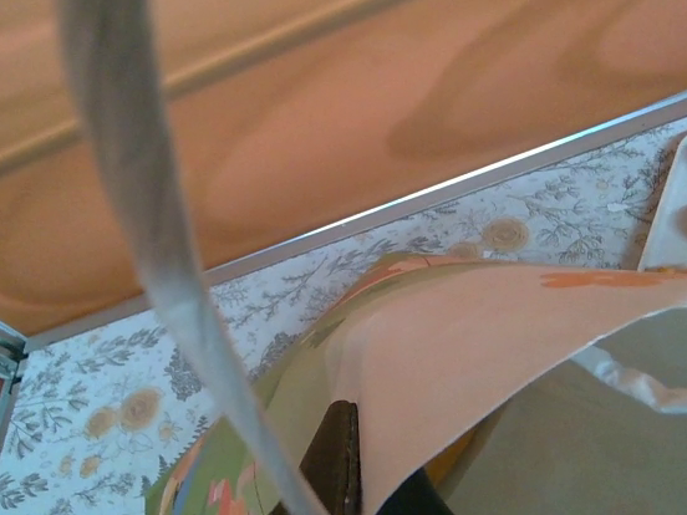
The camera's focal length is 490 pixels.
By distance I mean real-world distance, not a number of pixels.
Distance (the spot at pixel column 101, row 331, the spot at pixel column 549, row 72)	20.1 inches
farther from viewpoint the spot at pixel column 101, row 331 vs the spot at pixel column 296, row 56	the spot at pixel column 101, row 331
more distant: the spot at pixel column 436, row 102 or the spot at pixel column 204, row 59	the spot at pixel column 436, row 102
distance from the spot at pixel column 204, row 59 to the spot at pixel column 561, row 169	12.8 inches
